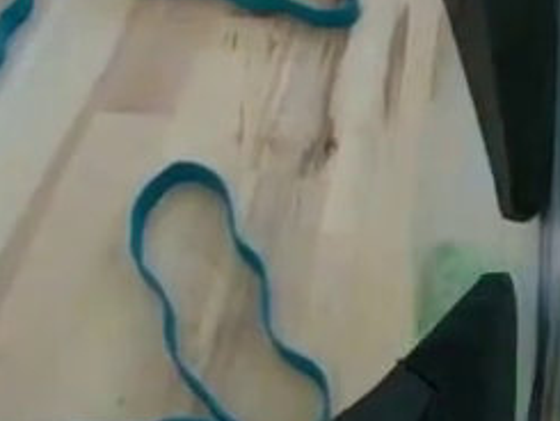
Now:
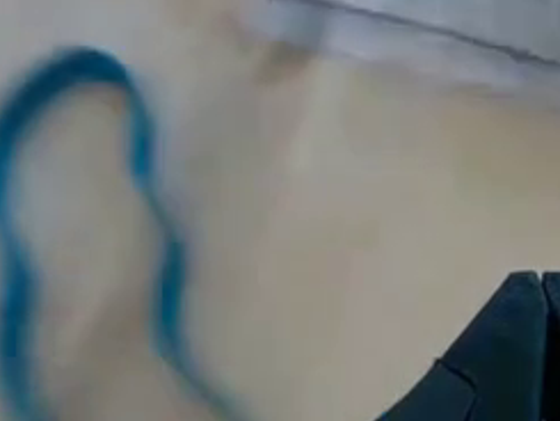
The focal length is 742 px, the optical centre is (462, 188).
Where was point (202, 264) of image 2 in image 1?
[280, 289]
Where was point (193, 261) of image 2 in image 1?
[274, 288]
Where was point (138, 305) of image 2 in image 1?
[244, 316]
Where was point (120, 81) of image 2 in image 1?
[206, 181]
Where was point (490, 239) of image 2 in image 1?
[456, 260]
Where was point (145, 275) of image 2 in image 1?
[245, 298]
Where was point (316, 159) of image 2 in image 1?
[342, 221]
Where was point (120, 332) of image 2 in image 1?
[236, 333]
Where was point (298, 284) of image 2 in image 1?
[343, 296]
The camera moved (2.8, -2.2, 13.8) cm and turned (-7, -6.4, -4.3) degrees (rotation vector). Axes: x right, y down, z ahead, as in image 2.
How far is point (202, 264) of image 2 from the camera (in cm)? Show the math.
Same point in image 1: (280, 289)
Lens distortion: small
With the camera's turn undone = (280, 289) rotated by (7, 6.4, 4.3) degrees = (364, 186)
Shift in x = 364 − 202 = 162 px
Pixels from centre = 364 − 462 = -98 px
Depth = (focal length × move right − pixels from centre × move ahead) / shift = (742 × 2.8 − (-98) × 13.8) / 162 = (2077.6 − (-1352.4)) / 162 = 3430 / 162 = 21.2 cm
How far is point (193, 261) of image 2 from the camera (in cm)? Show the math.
Same point in image 1: (274, 288)
Lens distortion: small
With the camera's turn undone = (274, 288) rotated by (7, 6.4, 4.3) degrees = (358, 185)
Shift in x = 358 − 193 = 165 px
Pixels from centre = 358 − 462 = -104 px
Depth = (focal length × move right − pixels from centre × move ahead) / shift = (742 × 2.8 − (-104) × 13.8) / 165 = (2077.6 − (-1435.2)) / 165 = 3512.8 / 165 = 21.3 cm
